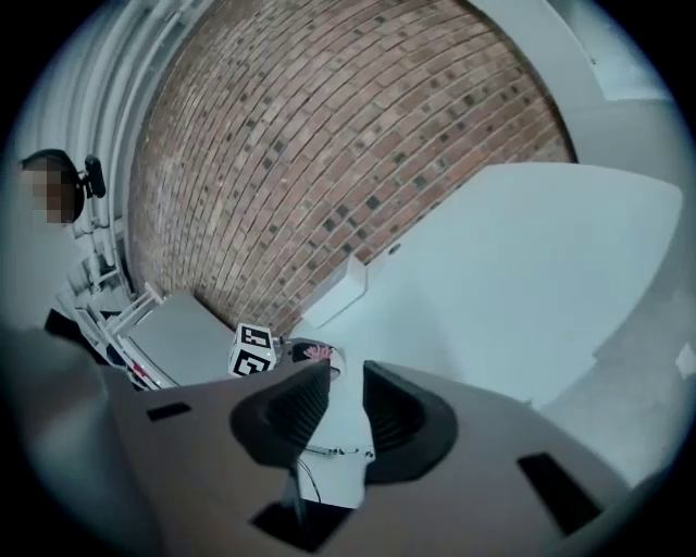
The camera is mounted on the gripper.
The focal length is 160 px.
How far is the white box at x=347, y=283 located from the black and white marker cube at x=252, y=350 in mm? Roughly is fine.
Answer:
Measured point to point, the white box at x=347, y=283 and the black and white marker cube at x=252, y=350 are 329 mm apart.
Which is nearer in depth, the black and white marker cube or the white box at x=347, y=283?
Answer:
Of the black and white marker cube and the white box at x=347, y=283, the one in front from the camera's view is the black and white marker cube.
